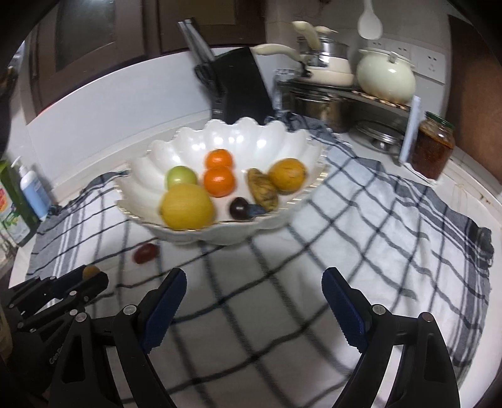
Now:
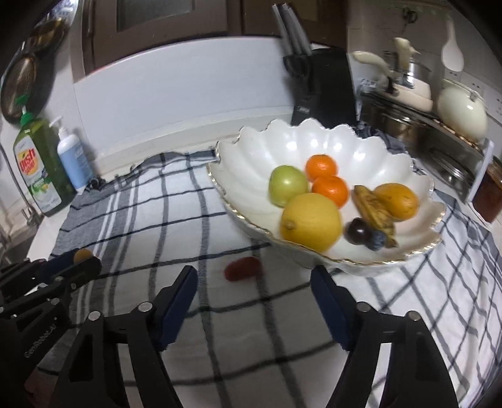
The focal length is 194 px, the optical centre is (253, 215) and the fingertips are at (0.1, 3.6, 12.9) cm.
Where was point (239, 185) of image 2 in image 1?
[147, 190]
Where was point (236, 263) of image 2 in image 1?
[139, 250]
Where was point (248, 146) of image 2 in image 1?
[157, 156]
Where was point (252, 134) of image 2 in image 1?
[161, 145]
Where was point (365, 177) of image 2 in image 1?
[267, 160]
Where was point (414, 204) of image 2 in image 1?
[298, 173]
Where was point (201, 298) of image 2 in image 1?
[118, 278]
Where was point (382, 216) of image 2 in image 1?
[263, 191]
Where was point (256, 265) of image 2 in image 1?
[156, 250]
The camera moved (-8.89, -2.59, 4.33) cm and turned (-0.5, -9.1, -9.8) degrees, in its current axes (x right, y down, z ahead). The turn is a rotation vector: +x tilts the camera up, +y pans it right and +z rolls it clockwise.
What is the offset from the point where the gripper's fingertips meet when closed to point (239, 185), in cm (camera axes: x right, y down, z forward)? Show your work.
Same point in image 1: (147, 190)
Lens distortion: too large to triangulate
Estimated depth ≈ 23.3 cm
Right of the camera ≈ -1.8 cm
Down from the camera ≈ -3.7 cm
Offset = (right, down, depth) − fingertips = (-1.8, -3.7, 23.3) − (0.1, 3.6, 12.9) = (-1.9, -7.3, 10.4) cm
Between the fingers? no
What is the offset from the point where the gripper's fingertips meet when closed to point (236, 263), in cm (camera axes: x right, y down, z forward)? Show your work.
Same point in image 1: (139, 250)
Lens distortion: too large to triangulate
Estimated depth ≈ 17.0 cm
Right of the camera = (x − centre x) × depth / focal length = (236 − 253) × 17.0 / 194 = -1.5 cm
Down from the camera = (y − centre y) × depth / focal length = (263 − 215) × 17.0 / 194 = 4.2 cm
Offset = (right, down, depth) − fingertips = (-1.5, 4.2, 17.0) − (0.1, 3.6, 12.9) = (-1.6, 0.6, 4.1) cm
Between the fingers? no
